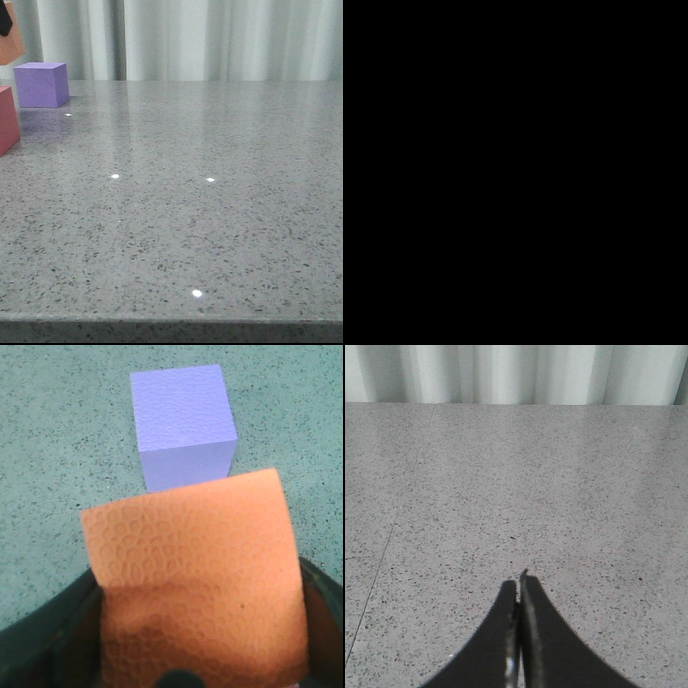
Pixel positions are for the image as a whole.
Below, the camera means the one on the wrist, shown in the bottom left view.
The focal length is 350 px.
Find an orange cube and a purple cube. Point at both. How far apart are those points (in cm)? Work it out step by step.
Orange cube: at (197, 581), depth ≈ 9.3 cm
Purple cube: at (181, 421), depth ≈ 21.5 cm
Gap across the image ≈ 7.1 cm
Depth gap = 21.5 - 9.3 = 12.2 cm
Distance = √(gap across the image² + depth gap²) = √(7.1² + 12.2²) = 14.1 cm
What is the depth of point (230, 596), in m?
0.093
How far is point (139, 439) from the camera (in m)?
0.208
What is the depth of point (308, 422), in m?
0.292
